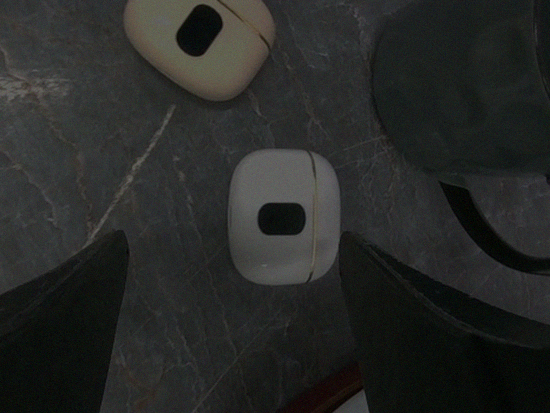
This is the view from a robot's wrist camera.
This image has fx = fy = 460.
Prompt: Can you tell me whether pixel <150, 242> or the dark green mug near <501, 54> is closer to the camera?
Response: the dark green mug near <501, 54>

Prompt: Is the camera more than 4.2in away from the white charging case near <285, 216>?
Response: yes

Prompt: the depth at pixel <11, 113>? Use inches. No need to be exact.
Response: 6in

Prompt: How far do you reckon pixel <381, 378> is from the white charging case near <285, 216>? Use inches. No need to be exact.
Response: 3in

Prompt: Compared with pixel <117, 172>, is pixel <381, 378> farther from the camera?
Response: no

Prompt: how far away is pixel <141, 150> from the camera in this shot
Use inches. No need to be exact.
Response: 7in

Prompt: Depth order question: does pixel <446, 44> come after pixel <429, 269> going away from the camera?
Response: no

